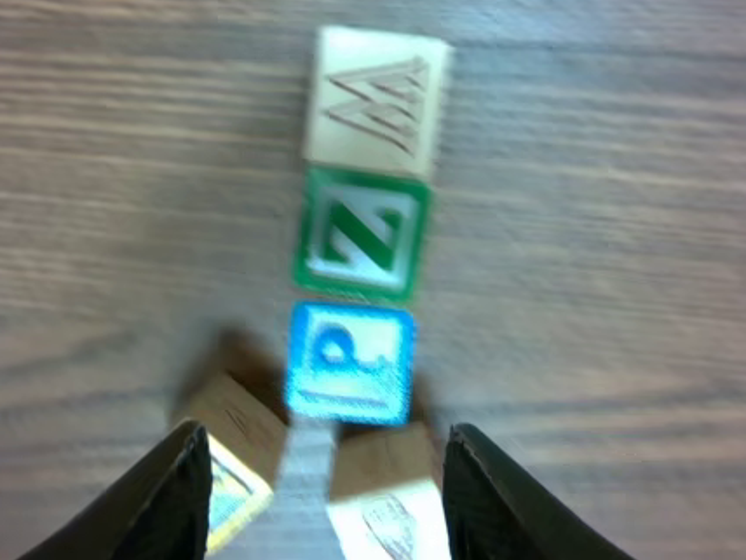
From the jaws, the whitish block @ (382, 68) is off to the right as seen in the photo.
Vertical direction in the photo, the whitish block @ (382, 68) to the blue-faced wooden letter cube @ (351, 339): down.
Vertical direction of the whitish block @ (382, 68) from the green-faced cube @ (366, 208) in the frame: up
